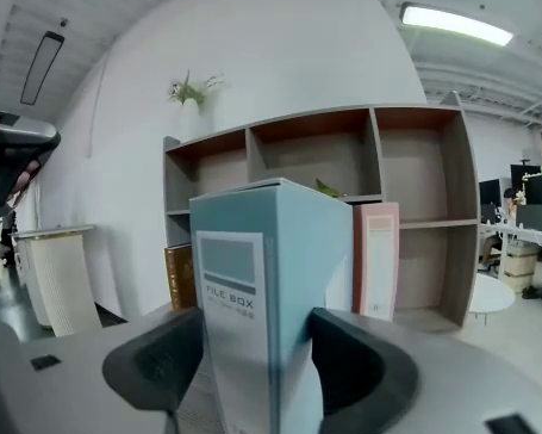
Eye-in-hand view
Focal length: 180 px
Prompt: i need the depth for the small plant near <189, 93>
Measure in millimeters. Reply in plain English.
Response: The small plant near <189, 93> has a depth from the camera of 553 mm.

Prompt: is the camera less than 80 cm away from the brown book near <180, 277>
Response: Yes.

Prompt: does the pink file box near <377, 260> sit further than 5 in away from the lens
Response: Yes.

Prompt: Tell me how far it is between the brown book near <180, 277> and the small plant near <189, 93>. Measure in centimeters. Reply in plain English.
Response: The straight-line distance between the brown book near <180, 277> and the small plant near <189, 93> is 64.6 cm.

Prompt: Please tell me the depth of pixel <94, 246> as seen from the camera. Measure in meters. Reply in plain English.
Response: The z-distance from the camera to pixel <94, 246> is 0.973 m.

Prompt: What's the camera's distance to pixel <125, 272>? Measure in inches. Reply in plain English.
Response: The z-distance from the camera to pixel <125, 272> is 33.4 in.

